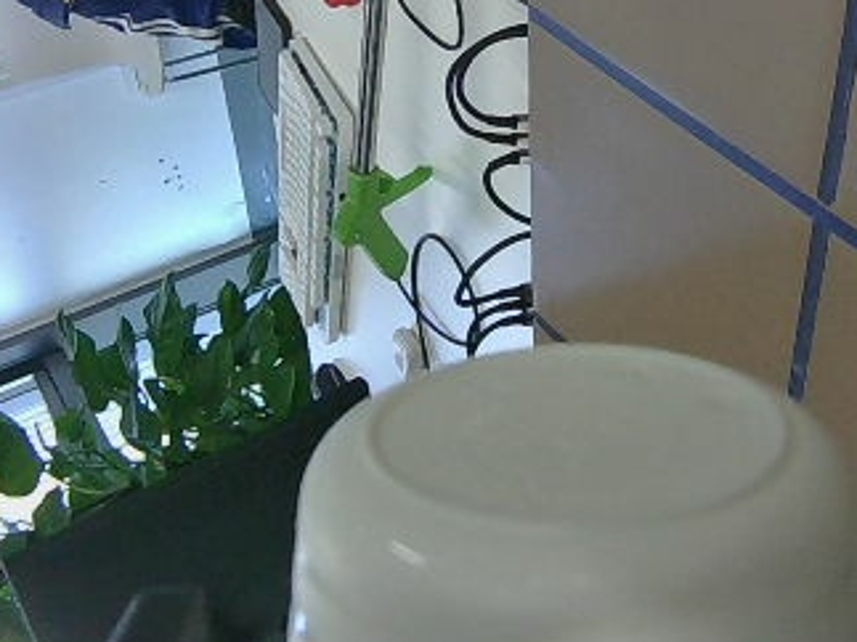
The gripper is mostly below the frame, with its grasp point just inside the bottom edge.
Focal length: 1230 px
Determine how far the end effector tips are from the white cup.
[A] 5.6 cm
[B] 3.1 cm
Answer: A
